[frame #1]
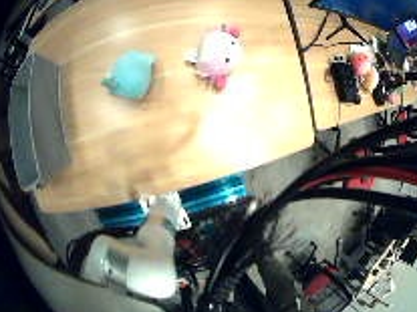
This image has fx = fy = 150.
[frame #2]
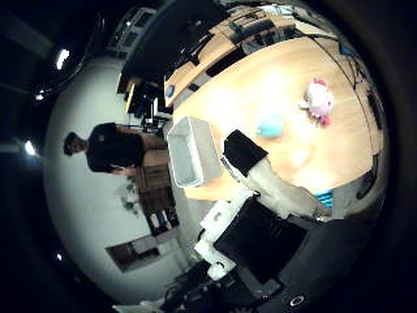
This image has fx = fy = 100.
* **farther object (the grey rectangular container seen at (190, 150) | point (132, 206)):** Point (132, 206)
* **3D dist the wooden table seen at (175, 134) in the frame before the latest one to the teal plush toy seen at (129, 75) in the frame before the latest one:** 188mm
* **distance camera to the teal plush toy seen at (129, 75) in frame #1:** 315mm
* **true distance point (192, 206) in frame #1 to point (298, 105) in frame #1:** 509mm
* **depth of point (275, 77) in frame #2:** 314mm
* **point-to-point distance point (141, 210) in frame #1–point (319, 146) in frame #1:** 1539mm
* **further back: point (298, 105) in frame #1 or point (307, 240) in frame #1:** Point (307, 240) in frame #1
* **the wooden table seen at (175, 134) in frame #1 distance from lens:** 423mm
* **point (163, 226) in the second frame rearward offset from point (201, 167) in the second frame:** 1594mm
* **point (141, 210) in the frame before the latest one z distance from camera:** 547mm
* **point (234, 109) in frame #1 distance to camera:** 419mm
